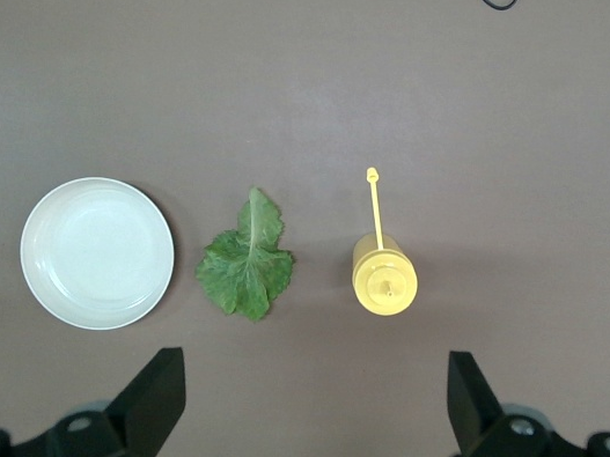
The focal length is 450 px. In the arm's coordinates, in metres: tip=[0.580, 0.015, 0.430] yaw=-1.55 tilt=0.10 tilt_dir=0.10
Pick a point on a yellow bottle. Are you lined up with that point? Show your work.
Yellow bottle: at (384, 278)
Spot straight below the gripper: (341, 239)
Gap right in the image ≈ 0.043 m
Gap up in the image ≈ -0.019 m
Image right, in the arm's axes = (cos(yaw), sin(yaw)) = (cos(-1.55), sin(-1.55)) = (0.021, -1.000)
Image up, in the arm's axes = (-sin(yaw), cos(yaw)) = (1.000, 0.021)
Move = gap right × image right + gap up × image up = 0.043 × (0.021, -1.000) + (-0.019) × (1.000, 0.021) = (-0.018, -0.043) m
Goal = tip + move = (0.580, 0.015) + (-0.018, -0.043) = (0.562, -0.028) m
Distance to move = √((-0.018)² + (-0.043)²) = 0.047 m
Lined up (within 0.02 m)? 0.047 ≥ 0.02, so no
